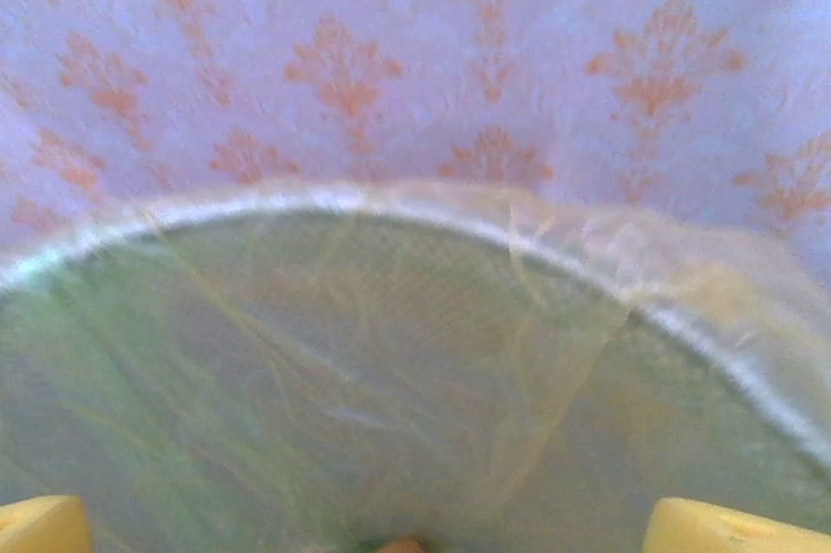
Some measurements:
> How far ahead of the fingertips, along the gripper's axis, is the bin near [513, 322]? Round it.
The bin near [513, 322]: 6 cm.
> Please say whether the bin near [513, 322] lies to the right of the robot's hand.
yes
